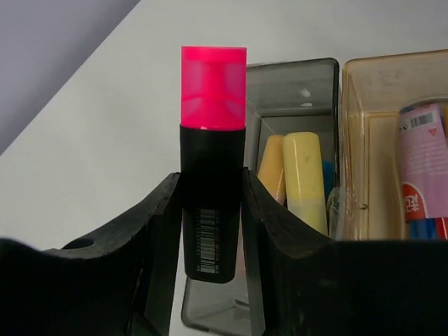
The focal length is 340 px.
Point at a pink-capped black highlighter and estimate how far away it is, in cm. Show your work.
Location: (212, 129)
Endpoints: (210, 281), (214, 47)
Span in pixels = sqrt((214 - 210)^2 + (281 - 47)^2) = 234 px
Physical span: about 9.7 cm
Depth = focal length * physical span / span in pixels = 340 * 9.7 / 234 = 14.1 cm
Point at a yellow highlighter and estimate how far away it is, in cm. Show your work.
Location: (302, 160)
Endpoints: (286, 186), (322, 182)
Span in pixels = sqrt((322 - 286)^2 + (186 - 182)^2) = 36 px
Physical span: about 2.3 cm
Depth = focal length * physical span / span in pixels = 340 * 2.3 / 36 = 21.7 cm
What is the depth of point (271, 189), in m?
0.233
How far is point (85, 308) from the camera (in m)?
0.049
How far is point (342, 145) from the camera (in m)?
0.193
